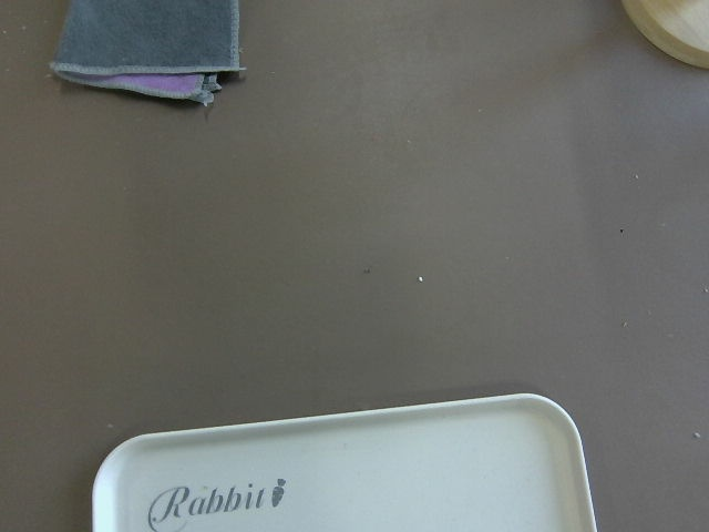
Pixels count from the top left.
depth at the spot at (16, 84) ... 0.379 m.
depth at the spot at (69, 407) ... 0.335 m.
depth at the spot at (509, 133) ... 0.380 m.
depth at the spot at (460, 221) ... 0.366 m.
